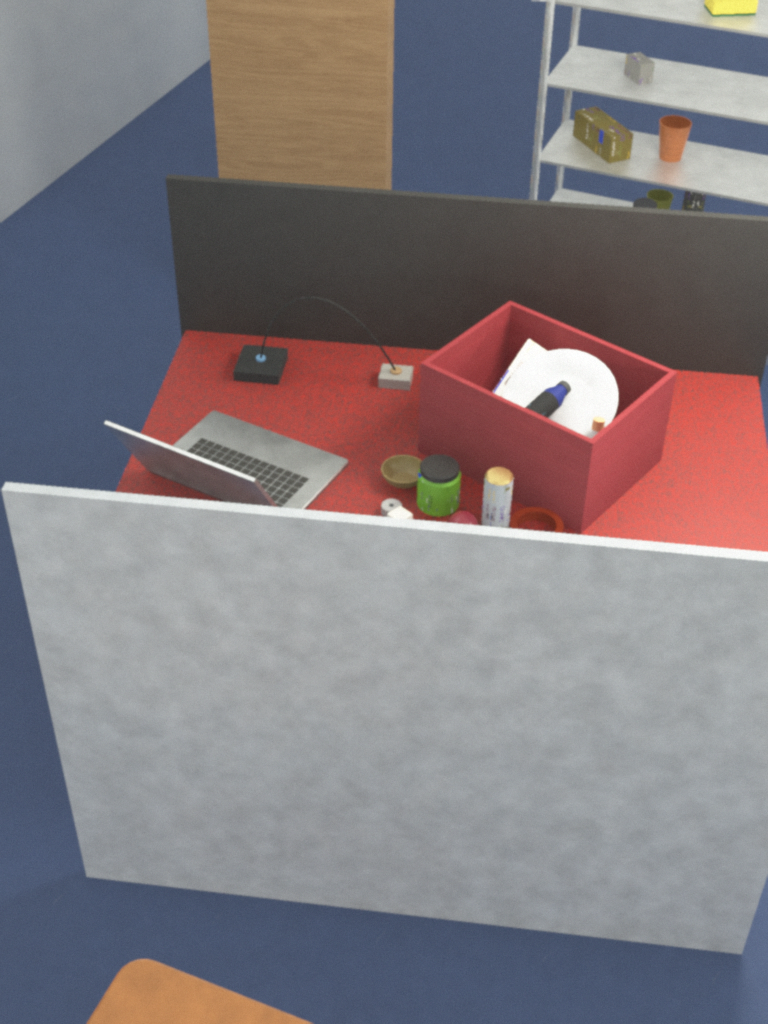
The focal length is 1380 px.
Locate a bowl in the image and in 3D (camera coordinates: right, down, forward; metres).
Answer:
[401, 471], at (0.035, -0.082, 2.792)

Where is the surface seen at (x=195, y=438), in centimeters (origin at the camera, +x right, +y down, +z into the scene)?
(-39.0, -15.2, 285.6)

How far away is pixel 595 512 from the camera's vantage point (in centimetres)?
267.3

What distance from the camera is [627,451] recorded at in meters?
2.668

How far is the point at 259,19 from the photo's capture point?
148.97 inches

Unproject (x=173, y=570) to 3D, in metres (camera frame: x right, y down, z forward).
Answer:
(-0.339, 0.094, 2.224)

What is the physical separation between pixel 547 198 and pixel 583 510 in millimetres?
2705

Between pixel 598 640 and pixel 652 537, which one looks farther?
pixel 652 537

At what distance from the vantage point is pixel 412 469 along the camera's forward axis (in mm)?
2790

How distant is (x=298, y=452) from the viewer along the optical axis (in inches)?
111.20

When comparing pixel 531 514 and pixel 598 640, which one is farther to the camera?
pixel 531 514

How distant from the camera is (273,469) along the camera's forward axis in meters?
2.780

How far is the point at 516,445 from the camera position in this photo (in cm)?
265.1

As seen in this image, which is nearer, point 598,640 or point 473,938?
point 598,640

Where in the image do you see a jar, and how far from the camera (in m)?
(438, 485), 2.640 m

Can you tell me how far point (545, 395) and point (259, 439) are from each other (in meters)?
0.604

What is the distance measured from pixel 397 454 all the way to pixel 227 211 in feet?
2.147

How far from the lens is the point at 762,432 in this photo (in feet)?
9.556

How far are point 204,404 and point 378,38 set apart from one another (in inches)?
54.59
